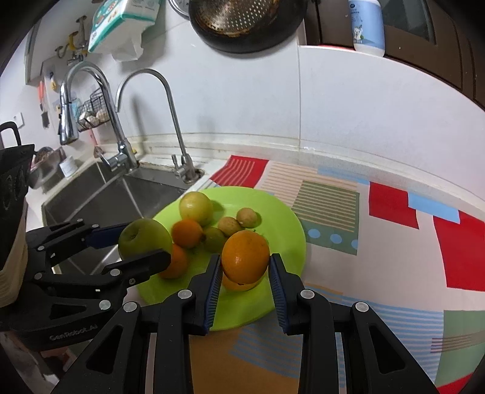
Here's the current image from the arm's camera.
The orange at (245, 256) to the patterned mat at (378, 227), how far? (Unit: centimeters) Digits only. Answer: 24.0
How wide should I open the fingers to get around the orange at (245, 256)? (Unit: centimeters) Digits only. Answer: 2.9
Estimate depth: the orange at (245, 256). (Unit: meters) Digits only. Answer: 0.104
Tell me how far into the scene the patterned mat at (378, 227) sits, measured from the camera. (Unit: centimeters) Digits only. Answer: 23.2
